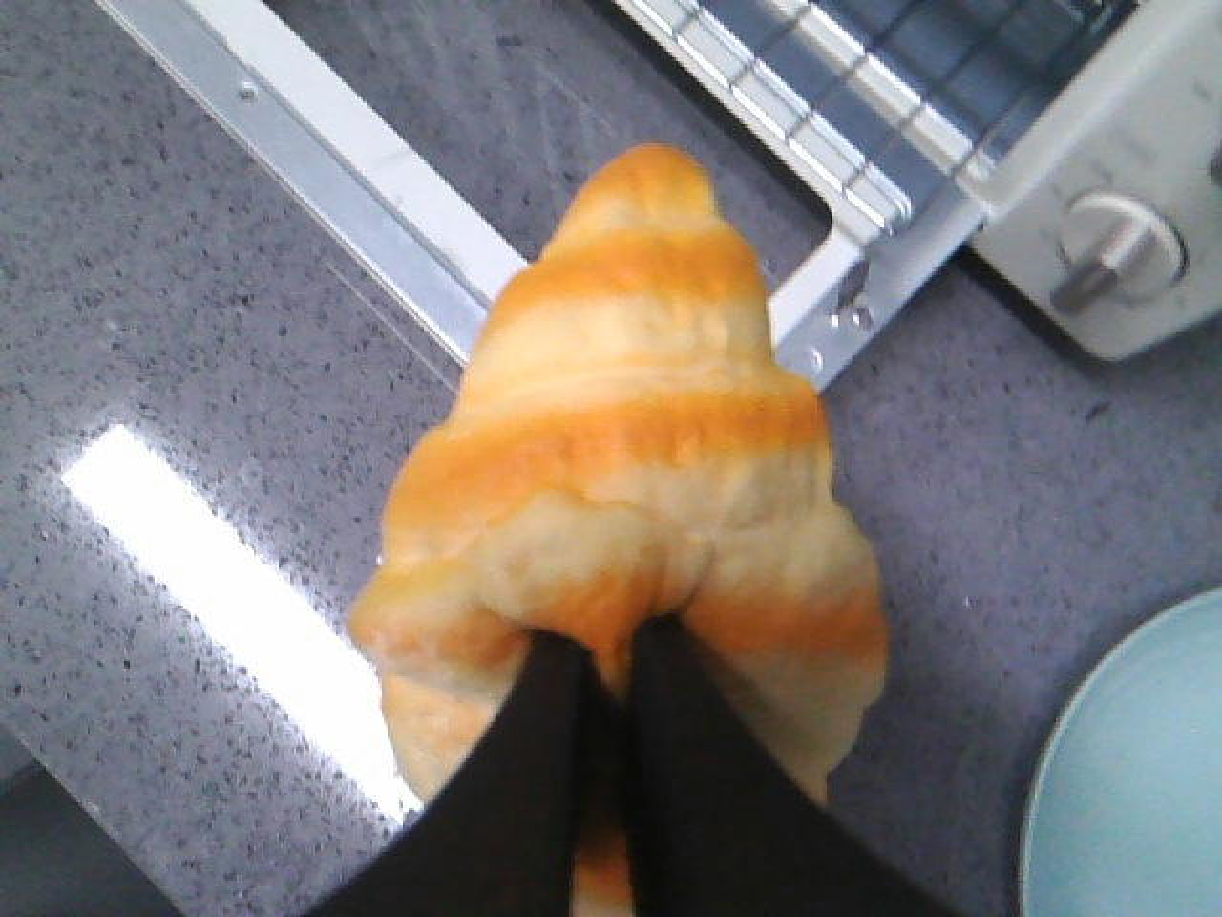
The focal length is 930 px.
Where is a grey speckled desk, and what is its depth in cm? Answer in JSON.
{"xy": [174, 365], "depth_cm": 32.5}
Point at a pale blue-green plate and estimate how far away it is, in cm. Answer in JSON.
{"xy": [1146, 784], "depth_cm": 31.8}
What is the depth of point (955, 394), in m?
0.347
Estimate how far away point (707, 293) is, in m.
0.128
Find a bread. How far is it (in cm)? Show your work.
Pixel: (640, 480)
Endpoints: (402, 472), (832, 474)
Size in pixels = sqrt((832 - 402)**2 + (474 - 472)**2) = 430 px
Physical size ~ 5.9 cm
Distance from the camera = focal length * physical size / size in pixels = 930 * 5.9 / 430 = 12.8 cm
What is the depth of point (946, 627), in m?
0.328
